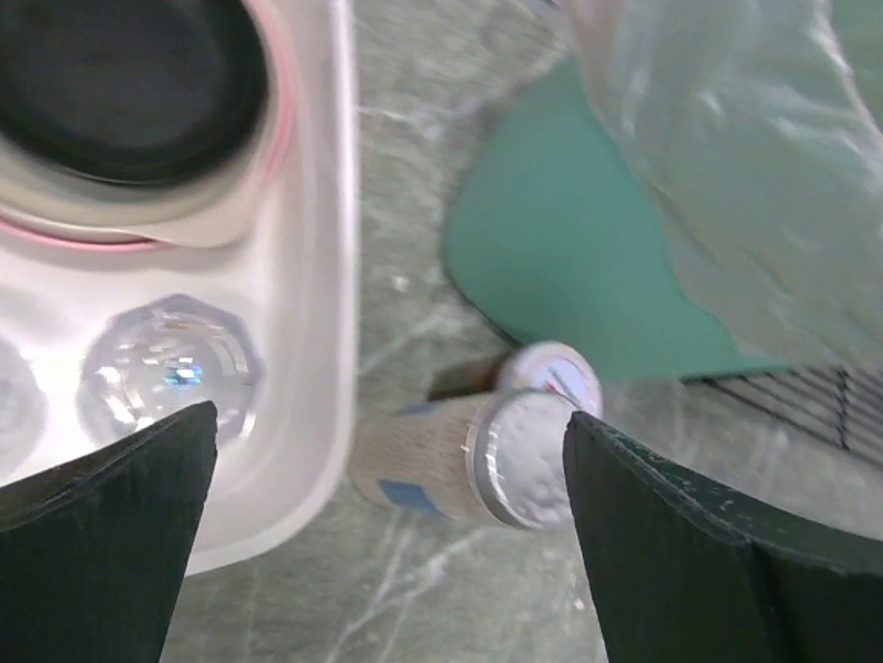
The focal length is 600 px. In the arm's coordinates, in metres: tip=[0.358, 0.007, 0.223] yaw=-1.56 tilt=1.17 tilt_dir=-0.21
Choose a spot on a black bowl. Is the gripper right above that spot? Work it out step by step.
Black bowl: pixel (126, 80)
Where the gripper would land: (231, 455)
Offset right in the image: about -0.073 m
Offset up in the image: about 0.185 m
Image right, in the arm's axes = (cos(yaw), sin(yaw)) = (cos(-1.56), sin(-1.56)) = (0.011, -1.000)
Image up, in the arm's axes = (-sin(yaw), cos(yaw)) = (1.000, 0.011)
Move = offset right * image right + offset up * image up = -0.073 * (0.011, -1.000) + 0.185 * (1.000, 0.011) = (0.184, 0.075) m
Goal = tip + move = (0.358, 0.007) + (0.184, 0.075) = (0.542, 0.082) m
Length of the move = sqrt(0.184^2 + 0.075^2) = 0.199 m
Lined up (within 0.02 m)? 0.199 >= 0.02, so no
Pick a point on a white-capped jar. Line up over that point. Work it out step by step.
White-capped jar: pixel (477, 459)
Where the gripper would land: (231, 455)
Offset right in the image: about 0.071 m
Offset up in the image: about -0.005 m
Image right, in the arm's axes = (cos(yaw), sin(yaw)) = (cos(-1.56), sin(-1.56)) = (0.011, -1.000)
Image up, in the arm's axes = (-sin(yaw), cos(yaw)) = (1.000, 0.011)
Move = offset right * image right + offset up * image up = 0.071 * (0.011, -1.000) + (-0.005) * (1.000, 0.011) = (-0.004, -0.071) m
Goal = tip + move = (0.358, 0.007) + (-0.004, -0.071) = (0.354, -0.064) m
Length of the move = sqrt((-0.004)^2 + (-0.071)^2) = 0.071 m
Lined up to begin with (within 0.02 m)? 0.071 >= 0.02, so no
